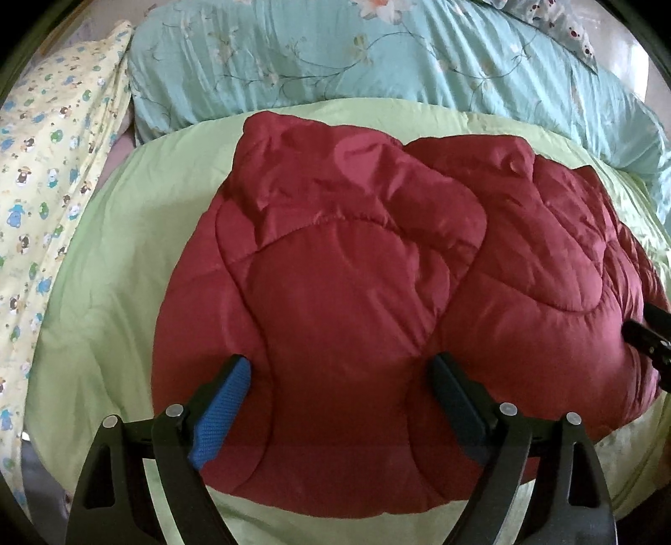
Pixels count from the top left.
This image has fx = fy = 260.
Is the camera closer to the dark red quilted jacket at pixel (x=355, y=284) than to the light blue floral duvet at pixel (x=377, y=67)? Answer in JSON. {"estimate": true}
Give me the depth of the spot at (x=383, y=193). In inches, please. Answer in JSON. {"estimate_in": 7.1}
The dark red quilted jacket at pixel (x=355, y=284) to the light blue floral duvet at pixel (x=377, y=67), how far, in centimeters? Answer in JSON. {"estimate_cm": 45.2}
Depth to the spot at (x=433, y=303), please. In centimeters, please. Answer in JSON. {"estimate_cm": 13.2}
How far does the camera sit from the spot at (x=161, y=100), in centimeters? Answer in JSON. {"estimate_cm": 41.1}
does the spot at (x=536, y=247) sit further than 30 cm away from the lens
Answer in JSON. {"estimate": false}
